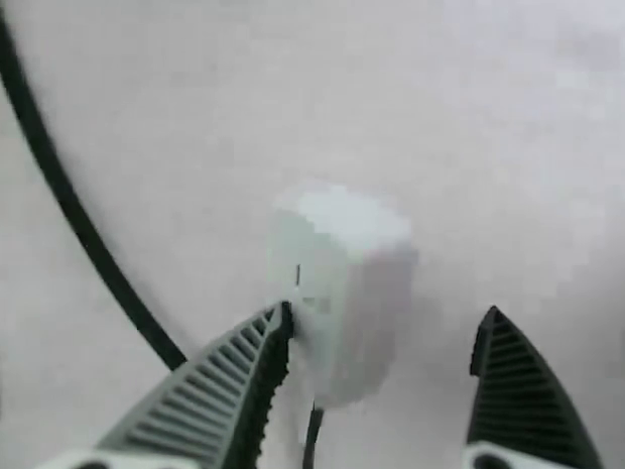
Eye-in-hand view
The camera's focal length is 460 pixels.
Q1. Given the surface at (391, 74) and the surface at (423, 232), return the one farther from the camera.
[a] the surface at (423, 232)
[b] the surface at (391, 74)
A1. a

Q2. how far past the surface at (348, 148) is the surface at (440, 396), depth-wise
[a] 6.7 cm
[b] 4.4 cm
A2. b

Q3. Distance of the surface at (471, 88) from the lens?
[a] 3.3 cm
[b] 5.7 cm
[c] 9.8 cm
[d] 16.9 cm
A3. c

